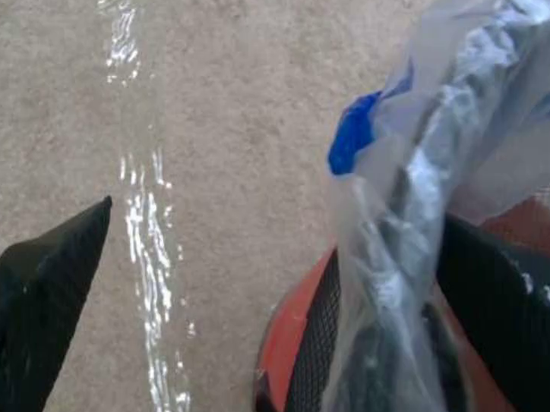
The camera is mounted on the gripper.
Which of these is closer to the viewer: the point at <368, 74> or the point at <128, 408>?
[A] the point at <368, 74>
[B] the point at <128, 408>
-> B
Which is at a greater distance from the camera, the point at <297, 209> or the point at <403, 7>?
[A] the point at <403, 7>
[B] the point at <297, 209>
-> A
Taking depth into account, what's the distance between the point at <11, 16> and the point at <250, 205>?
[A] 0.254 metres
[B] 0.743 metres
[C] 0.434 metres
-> A
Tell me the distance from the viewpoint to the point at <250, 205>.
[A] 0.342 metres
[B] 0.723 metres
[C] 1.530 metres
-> A
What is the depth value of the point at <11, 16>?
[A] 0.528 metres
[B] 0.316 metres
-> B
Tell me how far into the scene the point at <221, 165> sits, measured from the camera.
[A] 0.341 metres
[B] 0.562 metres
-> A
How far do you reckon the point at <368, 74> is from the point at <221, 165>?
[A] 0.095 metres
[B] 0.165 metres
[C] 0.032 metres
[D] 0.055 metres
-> B
